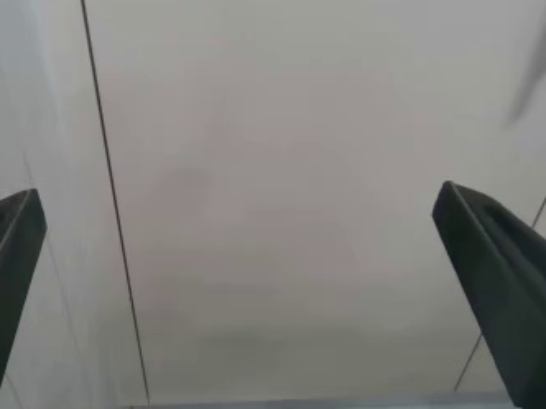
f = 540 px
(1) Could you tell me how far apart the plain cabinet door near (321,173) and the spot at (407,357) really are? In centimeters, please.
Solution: 33.4 centimeters
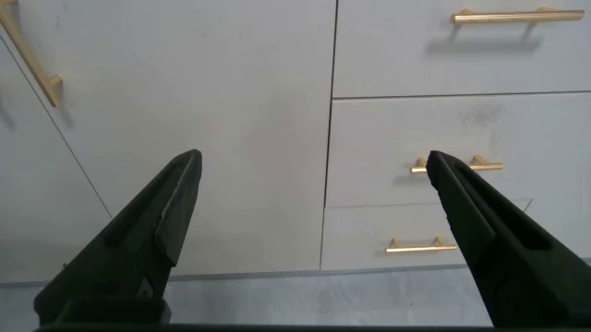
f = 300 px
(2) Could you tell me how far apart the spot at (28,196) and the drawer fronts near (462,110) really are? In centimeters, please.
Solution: 79.0 centimeters
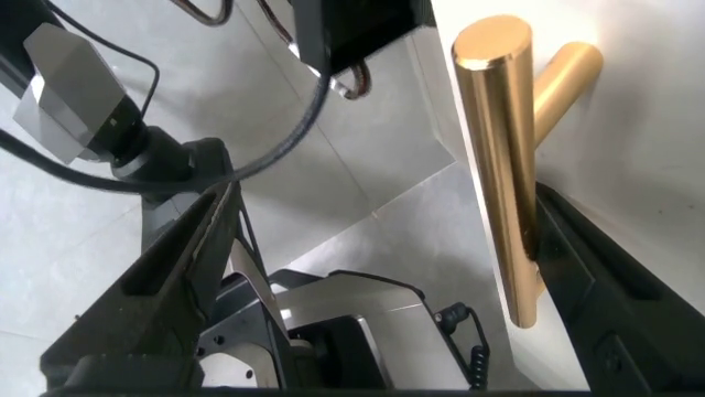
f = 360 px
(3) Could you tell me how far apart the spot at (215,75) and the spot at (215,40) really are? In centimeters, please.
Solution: 5.8 centimeters
